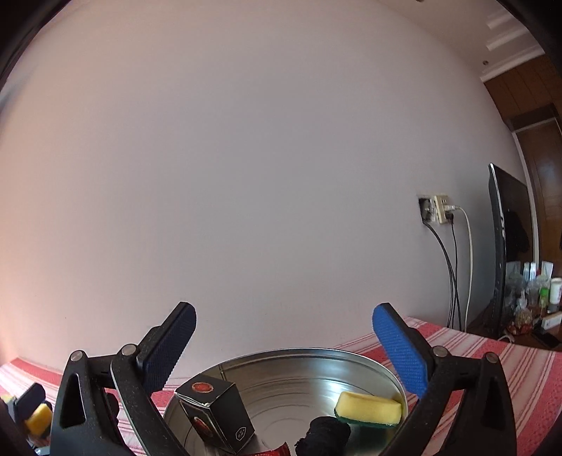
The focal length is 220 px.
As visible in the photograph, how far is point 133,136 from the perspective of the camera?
30.8 centimetres

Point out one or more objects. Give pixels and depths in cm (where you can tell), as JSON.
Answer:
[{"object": "monitor", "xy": [509, 246]}, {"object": "yellow-green sponge", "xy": [367, 409]}, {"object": "red packet", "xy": [273, 454]}, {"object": "round metal tin", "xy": [299, 358], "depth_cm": 29.2}, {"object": "black box", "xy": [214, 414], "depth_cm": 15.0}]

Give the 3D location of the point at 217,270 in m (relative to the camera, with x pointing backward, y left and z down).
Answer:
(-0.351, 0.109, 0.050)

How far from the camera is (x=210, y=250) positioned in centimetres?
34.9

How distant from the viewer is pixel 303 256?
0.393m

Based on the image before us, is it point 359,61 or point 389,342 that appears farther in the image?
point 359,61

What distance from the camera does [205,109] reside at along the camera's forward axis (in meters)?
0.349

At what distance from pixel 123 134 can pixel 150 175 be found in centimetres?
12.2

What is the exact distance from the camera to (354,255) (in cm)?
42.4

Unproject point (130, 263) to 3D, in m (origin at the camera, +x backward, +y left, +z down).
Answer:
(-0.308, 0.264, 0.041)

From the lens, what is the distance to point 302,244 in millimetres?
394

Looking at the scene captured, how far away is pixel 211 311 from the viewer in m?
0.344

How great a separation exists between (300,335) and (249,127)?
1.349ft

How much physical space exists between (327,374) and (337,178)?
362 mm

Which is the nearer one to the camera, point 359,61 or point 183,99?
point 183,99

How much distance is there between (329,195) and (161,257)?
33.2cm

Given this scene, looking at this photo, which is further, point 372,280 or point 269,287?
point 372,280

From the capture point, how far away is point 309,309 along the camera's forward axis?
0.392 meters
